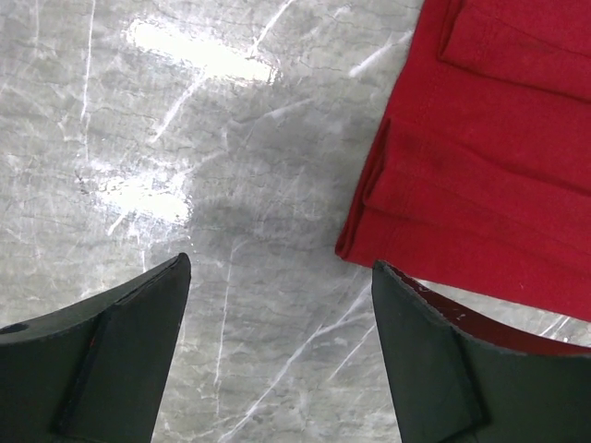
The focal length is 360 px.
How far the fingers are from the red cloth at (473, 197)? That's about 11.5 centimetres.
